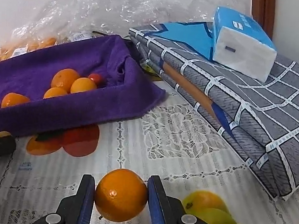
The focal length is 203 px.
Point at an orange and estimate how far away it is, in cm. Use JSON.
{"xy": [121, 197], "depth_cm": 10.5}
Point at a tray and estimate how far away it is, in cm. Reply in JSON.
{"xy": [38, 123], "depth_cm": 21.3}
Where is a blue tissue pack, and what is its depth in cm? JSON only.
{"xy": [242, 48], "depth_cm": 21.4}
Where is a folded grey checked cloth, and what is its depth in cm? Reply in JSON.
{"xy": [265, 103], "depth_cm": 17.8}
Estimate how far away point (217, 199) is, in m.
0.14
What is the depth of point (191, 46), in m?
0.27
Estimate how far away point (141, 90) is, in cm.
22.0
